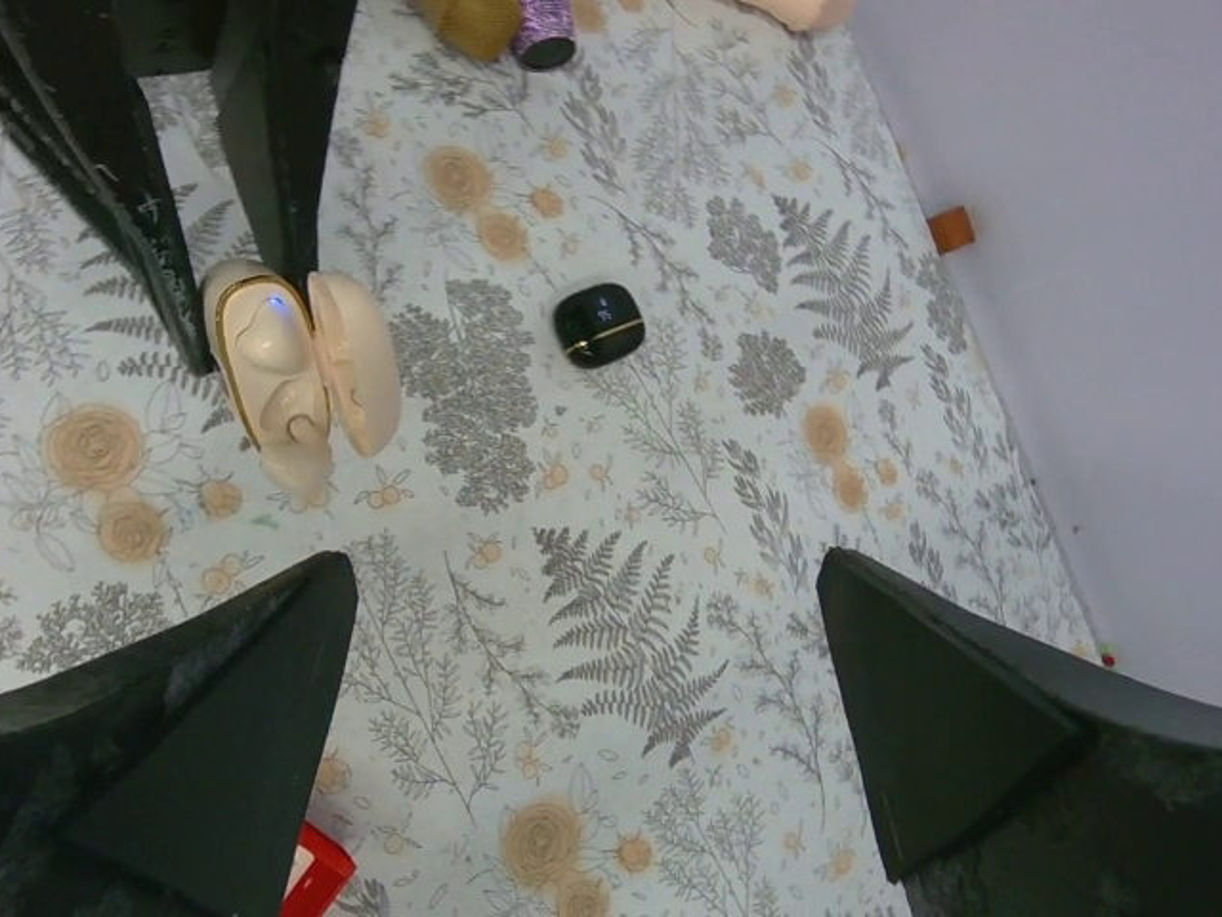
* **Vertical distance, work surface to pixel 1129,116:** 14.8 centimetres
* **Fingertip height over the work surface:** 28.7 centimetres
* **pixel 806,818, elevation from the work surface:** 0.0 centimetres
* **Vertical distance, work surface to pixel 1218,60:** 20.0 centimetres
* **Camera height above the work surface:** 42.2 centimetres
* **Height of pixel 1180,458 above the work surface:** 9.8 centimetres
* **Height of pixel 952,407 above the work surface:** 0.0 centimetres
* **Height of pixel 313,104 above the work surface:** 24.1 centimetres
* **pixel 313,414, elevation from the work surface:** 20.0 centimetres
